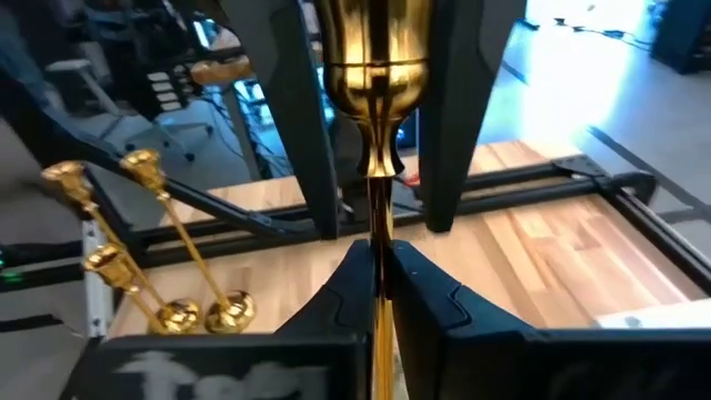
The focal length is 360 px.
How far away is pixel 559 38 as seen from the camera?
347.7 cm

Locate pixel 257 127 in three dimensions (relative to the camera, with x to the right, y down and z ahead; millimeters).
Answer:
(-433, -310, 1620)

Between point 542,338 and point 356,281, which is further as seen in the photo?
point 356,281

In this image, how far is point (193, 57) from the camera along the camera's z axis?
147.0 centimetres

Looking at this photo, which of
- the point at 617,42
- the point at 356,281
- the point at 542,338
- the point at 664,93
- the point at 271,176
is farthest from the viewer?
the point at 617,42

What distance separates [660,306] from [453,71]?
1.563ft

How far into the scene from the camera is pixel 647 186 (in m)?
0.518

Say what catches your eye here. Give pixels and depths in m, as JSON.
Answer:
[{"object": "thin stem", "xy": [379, 222], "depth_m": 0.100}]

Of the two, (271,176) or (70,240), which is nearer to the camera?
(70,240)

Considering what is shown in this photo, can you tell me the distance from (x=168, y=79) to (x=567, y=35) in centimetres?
366.8

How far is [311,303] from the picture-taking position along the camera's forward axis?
0.068m

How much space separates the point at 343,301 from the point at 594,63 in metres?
3.633

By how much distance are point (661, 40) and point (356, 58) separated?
3.727m

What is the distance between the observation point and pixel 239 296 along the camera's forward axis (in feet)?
1.586

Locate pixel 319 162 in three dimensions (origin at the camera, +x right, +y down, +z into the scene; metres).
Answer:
(-0.008, -0.008, 0.083)

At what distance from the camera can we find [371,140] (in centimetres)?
9.0

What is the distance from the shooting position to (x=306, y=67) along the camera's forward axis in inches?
3.04

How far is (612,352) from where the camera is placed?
1.31 inches
